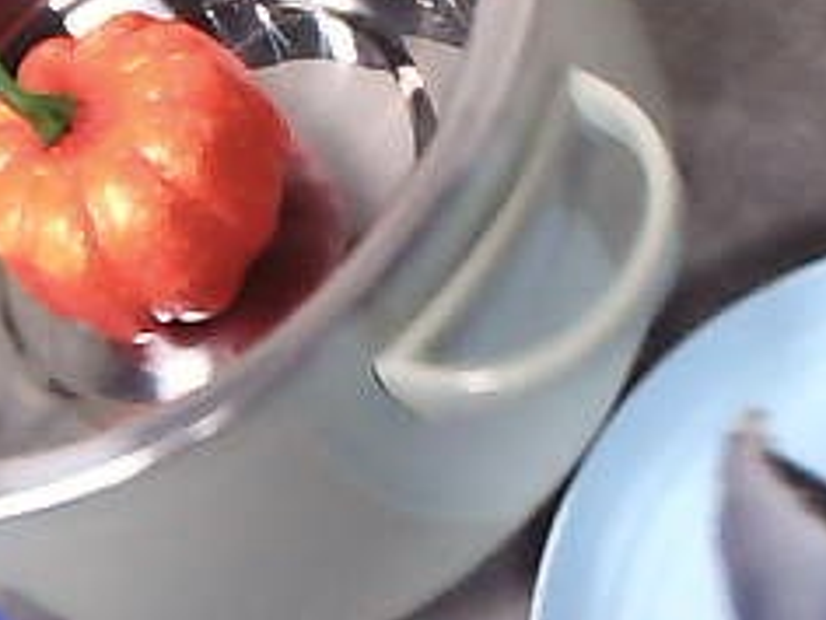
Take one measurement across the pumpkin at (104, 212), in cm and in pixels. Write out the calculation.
Real size ≈ 7.6 cm
Edges: (42, 306), (217, 44)
Size in the image = √((217 − 42)² + (306 − 44)²) = 315 px
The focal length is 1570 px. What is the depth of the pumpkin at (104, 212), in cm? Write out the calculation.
Distance from the camera = focal length × real size ÷ size in the image = 1570 × 7.6 ÷ 315 = 37.9 cm
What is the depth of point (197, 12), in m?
0.464
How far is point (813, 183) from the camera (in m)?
0.407
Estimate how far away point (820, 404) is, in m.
0.374
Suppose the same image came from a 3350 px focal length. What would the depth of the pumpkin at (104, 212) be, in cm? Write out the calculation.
Distance from the camera = focal length × real size ÷ size in the image = 3350 × 7.6 ÷ 315 = 80.8 cm
